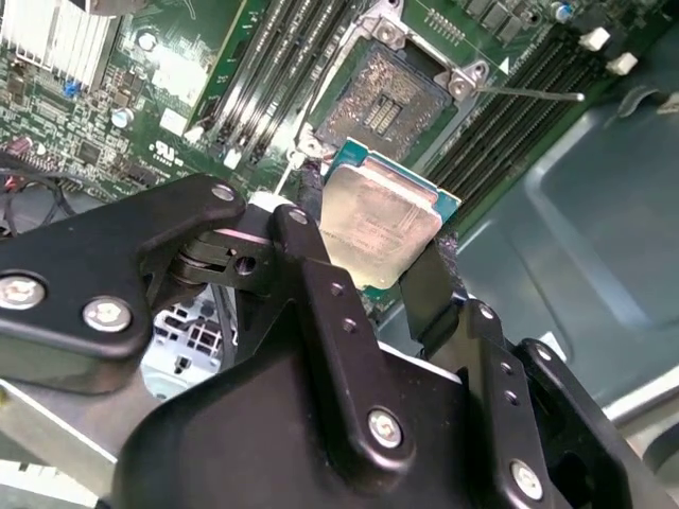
### Find the distance between point (375, 18) and the camera.
Roughly 20.2 cm.

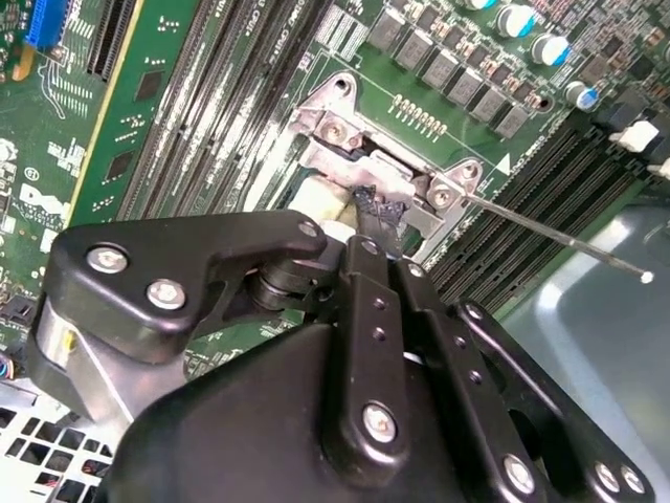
### Find the distance between point (312, 425) and the camera.
Roughly 6.4 cm.

